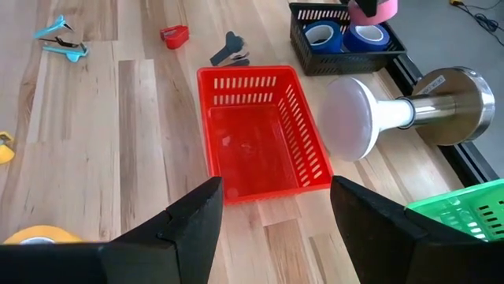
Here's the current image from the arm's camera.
How far are the gripper fingertips from the red basket at (x=260, y=135)?
Options: 21 centimetres | 40 centimetres
21 centimetres

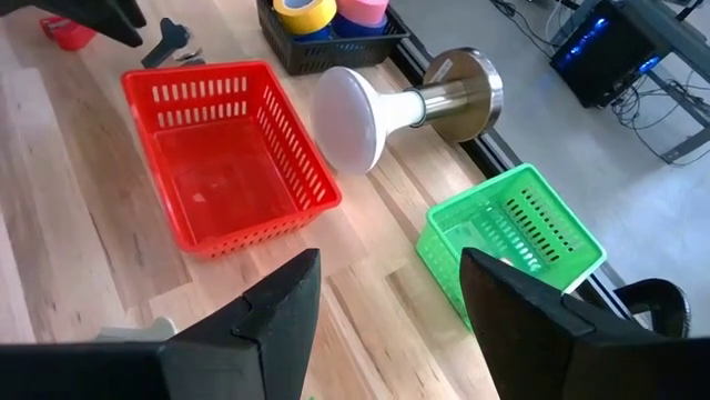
How far are the gripper fingertips from the green basket at (x=510, y=240)?
Options: 53 centimetres | 17 centimetres | 30 centimetres
30 centimetres

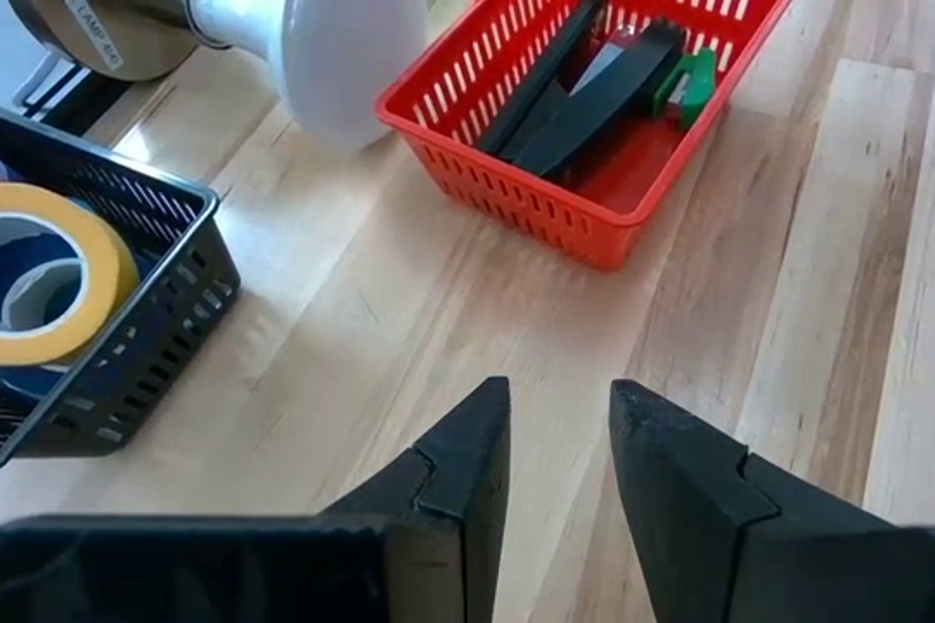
How far are the gripper fingertips from the black basket at (x=142, y=346)?
Options: 17 centimetres | 11 centimetres
17 centimetres

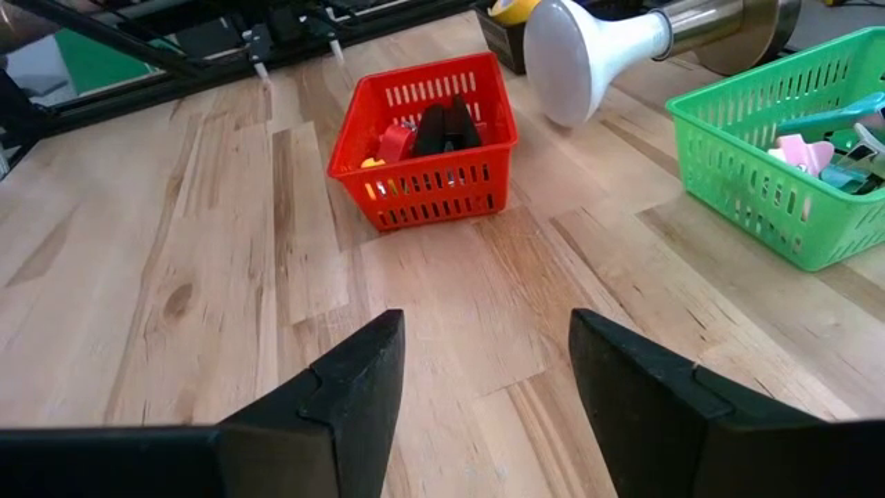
How far are the gripper fingertips from the black stapler at (x=445, y=130)?
Options: 25 centimetres | 52 centimetres
25 centimetres

